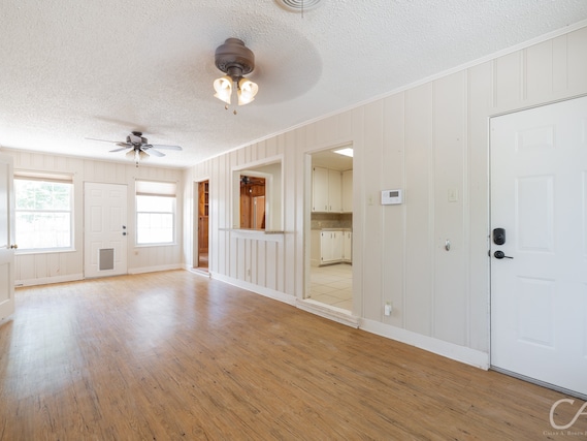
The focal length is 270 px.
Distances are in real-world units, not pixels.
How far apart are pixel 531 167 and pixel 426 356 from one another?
1.88m

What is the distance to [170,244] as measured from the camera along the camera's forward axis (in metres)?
7.24

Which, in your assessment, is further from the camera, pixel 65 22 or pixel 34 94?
pixel 34 94

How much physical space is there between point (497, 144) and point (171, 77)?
309 cm

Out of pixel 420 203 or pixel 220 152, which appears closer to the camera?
pixel 420 203

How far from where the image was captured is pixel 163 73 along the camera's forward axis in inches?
102

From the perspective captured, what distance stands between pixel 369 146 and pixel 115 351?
11.4 feet

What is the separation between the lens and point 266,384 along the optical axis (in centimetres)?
214

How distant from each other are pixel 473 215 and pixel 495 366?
1.31 m

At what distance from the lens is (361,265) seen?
325 centimetres

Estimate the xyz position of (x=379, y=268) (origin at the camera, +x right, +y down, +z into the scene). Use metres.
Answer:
(0.98, 0.54, 3.09)

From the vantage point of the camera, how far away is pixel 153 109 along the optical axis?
11.3 ft

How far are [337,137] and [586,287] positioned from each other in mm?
2684

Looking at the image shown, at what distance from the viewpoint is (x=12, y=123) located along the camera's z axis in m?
3.86

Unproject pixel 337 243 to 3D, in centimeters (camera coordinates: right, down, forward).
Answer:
(122, 63, 746)

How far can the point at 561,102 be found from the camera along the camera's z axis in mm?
2086

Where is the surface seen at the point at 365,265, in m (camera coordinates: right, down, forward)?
(0.86, 0.54, 3.21)

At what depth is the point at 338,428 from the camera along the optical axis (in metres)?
1.70

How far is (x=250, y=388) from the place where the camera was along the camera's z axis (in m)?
2.09

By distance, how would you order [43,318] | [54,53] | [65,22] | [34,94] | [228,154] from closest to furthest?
[65,22] < [54,53] < [34,94] < [43,318] < [228,154]

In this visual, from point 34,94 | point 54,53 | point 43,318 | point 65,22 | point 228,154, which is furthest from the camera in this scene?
point 228,154

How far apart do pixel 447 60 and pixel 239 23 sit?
1.82 m

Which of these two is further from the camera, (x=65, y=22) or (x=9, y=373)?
(x=9, y=373)
